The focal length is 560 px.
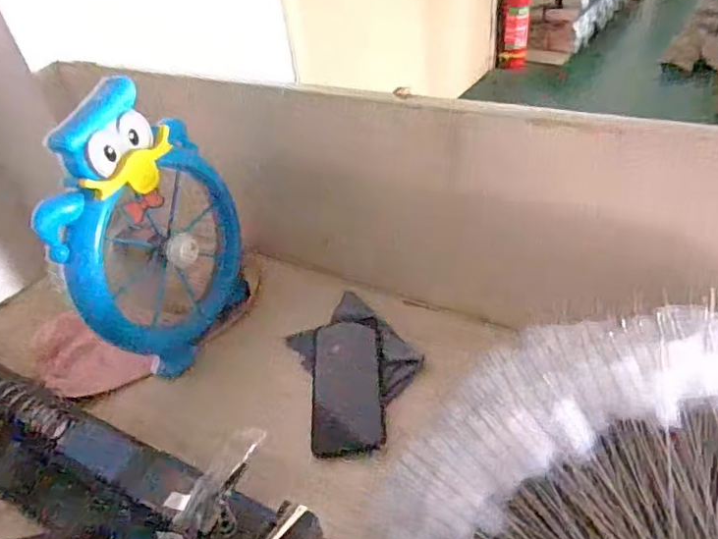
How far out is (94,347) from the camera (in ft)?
2.39

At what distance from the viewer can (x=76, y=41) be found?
886 mm

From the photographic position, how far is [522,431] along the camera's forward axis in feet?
1.30

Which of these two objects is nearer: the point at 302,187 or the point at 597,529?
the point at 597,529

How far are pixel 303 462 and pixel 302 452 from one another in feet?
0.04

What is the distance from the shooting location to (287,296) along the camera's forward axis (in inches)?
29.45

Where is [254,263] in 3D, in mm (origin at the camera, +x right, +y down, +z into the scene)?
(-139, -8, 748)

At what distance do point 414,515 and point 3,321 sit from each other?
0.63 m

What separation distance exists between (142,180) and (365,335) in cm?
29.3

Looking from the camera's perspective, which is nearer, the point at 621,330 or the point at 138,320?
the point at 621,330

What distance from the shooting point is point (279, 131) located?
70.5 centimetres

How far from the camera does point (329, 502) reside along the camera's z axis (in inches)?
19.97

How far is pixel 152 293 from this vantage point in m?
0.66

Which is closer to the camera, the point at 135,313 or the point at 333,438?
the point at 333,438

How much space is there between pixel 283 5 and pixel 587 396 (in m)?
1.47

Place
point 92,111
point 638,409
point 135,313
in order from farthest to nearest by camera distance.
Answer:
point 135,313, point 92,111, point 638,409

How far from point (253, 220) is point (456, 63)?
7.065 feet

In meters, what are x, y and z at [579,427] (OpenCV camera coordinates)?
(0.157, 0.112, 0.392)

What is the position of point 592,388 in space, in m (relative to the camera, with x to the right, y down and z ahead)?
(0.171, 0.087, 0.403)

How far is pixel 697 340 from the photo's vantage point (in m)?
0.40

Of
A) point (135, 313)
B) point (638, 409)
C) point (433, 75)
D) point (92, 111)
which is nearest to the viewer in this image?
point (638, 409)

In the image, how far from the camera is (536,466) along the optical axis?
405mm

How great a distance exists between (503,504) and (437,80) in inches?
85.23
